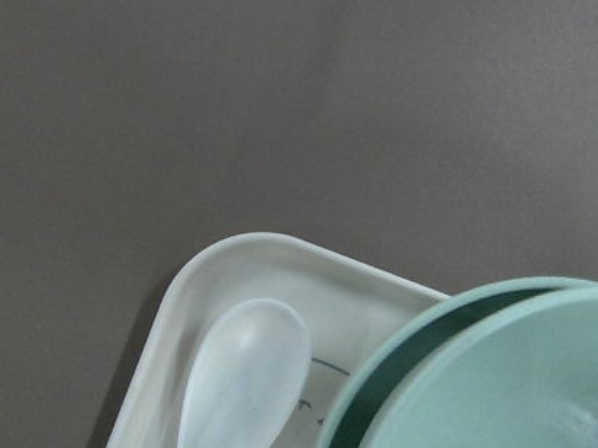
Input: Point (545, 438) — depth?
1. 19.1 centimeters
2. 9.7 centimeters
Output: 1. 19.1 centimeters
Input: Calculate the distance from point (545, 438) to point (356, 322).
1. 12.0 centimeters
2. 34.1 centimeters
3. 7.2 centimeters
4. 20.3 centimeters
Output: 3. 7.2 centimeters
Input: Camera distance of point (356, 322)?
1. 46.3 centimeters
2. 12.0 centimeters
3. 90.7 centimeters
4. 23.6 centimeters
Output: 4. 23.6 centimeters
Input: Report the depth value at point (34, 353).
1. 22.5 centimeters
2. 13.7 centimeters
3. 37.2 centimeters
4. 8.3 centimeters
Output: 1. 22.5 centimeters
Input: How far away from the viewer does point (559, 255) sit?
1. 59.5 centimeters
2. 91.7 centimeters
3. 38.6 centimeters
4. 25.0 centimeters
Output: 4. 25.0 centimeters
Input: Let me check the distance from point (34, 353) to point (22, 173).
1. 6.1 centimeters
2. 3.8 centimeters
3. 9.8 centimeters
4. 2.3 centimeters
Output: 1. 6.1 centimeters
